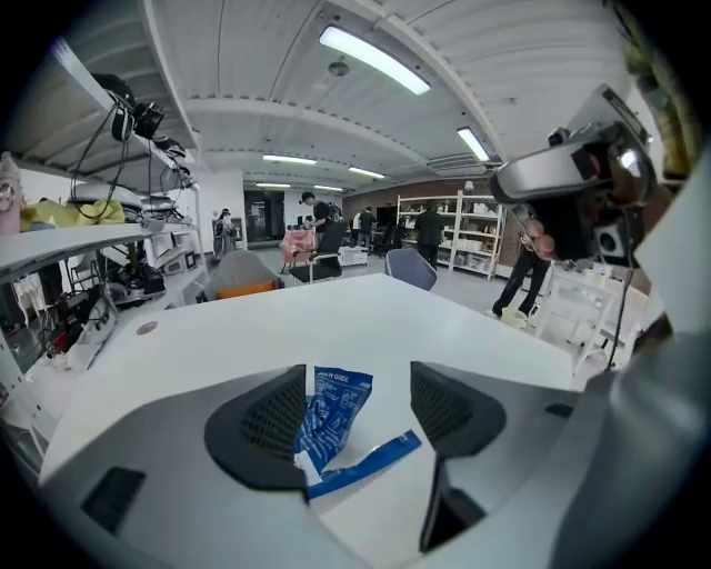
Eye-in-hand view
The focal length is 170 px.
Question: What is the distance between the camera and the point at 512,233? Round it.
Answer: 308 cm

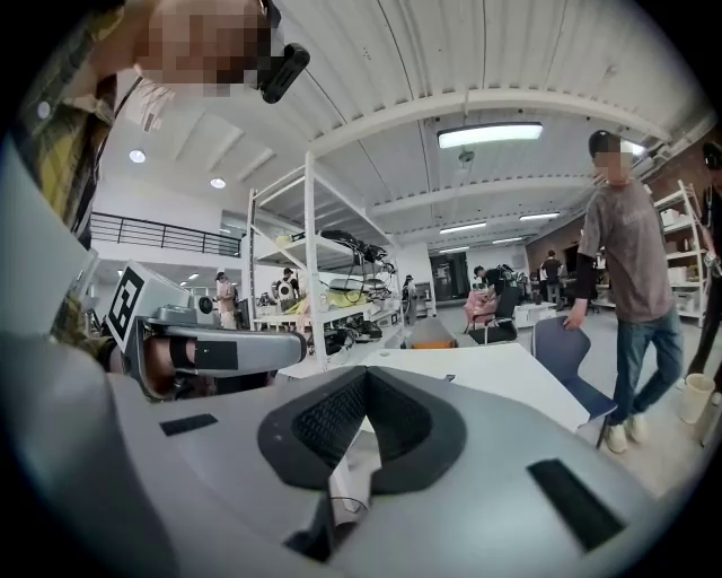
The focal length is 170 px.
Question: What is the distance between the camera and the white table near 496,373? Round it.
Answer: 51 cm

